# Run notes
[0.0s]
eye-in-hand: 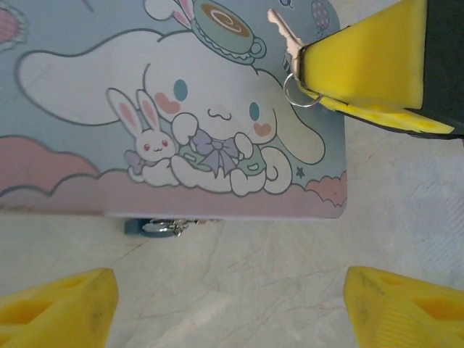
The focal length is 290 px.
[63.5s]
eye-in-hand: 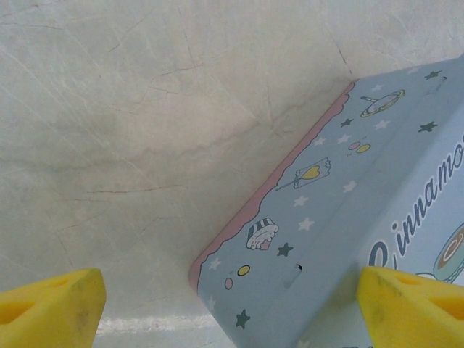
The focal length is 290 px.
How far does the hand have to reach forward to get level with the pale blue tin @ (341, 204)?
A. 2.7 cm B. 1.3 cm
A
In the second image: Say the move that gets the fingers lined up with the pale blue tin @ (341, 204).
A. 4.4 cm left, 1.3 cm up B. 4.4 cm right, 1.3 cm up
B
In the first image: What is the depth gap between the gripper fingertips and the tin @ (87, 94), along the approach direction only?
1.9 cm.
